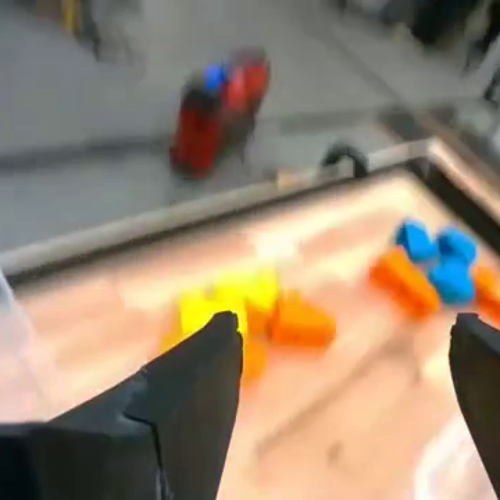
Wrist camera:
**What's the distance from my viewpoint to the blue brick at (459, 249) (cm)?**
66.1

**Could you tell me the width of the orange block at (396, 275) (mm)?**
53

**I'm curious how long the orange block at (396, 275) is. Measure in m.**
0.097

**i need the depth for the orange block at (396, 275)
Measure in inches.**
22.7

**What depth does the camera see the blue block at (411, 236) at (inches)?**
25.0

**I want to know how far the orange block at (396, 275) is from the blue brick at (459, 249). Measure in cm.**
14.3

